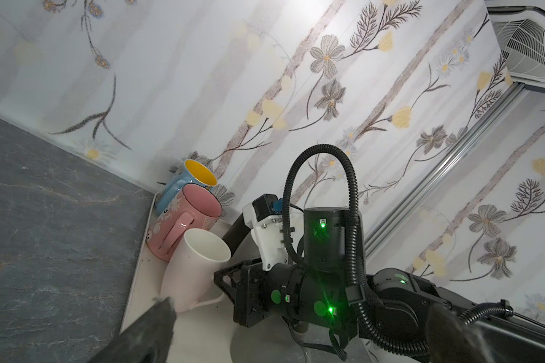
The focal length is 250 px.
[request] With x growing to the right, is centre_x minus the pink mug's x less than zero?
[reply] no
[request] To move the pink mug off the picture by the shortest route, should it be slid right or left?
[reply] left
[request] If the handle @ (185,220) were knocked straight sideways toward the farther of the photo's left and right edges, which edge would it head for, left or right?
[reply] right
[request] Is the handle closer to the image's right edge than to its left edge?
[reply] no
